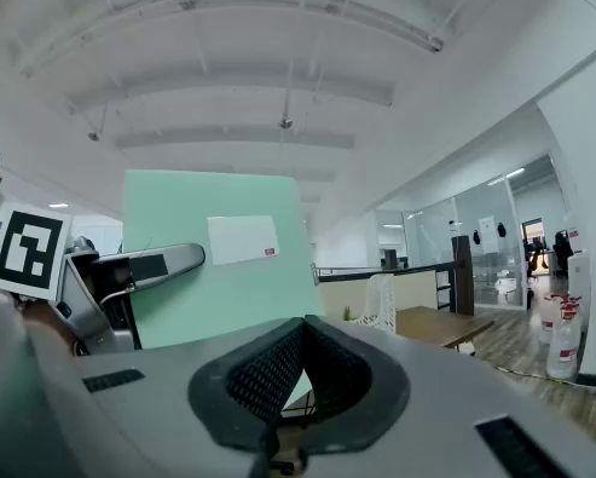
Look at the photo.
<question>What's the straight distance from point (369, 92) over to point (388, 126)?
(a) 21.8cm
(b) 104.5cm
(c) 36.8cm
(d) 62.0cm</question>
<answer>(d)</answer>
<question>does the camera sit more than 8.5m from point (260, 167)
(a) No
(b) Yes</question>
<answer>(a)</answer>
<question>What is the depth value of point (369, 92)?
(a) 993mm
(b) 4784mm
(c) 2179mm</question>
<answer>(c)</answer>
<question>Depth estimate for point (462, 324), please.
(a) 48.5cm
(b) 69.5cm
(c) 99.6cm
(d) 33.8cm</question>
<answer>(b)</answer>
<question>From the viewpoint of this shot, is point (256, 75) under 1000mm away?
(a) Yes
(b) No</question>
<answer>(b)</answer>
